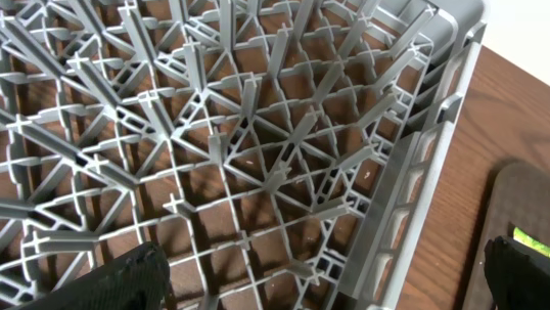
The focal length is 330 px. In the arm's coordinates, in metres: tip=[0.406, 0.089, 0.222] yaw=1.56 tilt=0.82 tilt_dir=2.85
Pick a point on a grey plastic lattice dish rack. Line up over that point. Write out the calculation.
Grey plastic lattice dish rack: at (229, 93)
Spot straight below the gripper: (249, 251)
Error right in the image ≈ -0.031 m
Error up in the image ≈ 0.150 m
Image right, in the arm's axes = (cos(yaw), sin(yaw)) = (cos(1.56), sin(1.56)) = (0.011, 1.000)
Image up, in the arm's axes = (-sin(yaw), cos(yaw)) = (-1.000, 0.011)
Move = error right × image right + error up × image up = -0.031 × (0.011, 1.000) + 0.150 × (-1.000, 0.011) = (-0.150, -0.029) m
Goal = tip + move = (0.406, 0.089) + (-0.150, -0.029) = (0.256, 0.060) m
Length of the move = √((-0.150)² + (-0.029)²) = 0.153 m
Already lined up (within 0.02 m)? 0.153 ≥ 0.02, so no
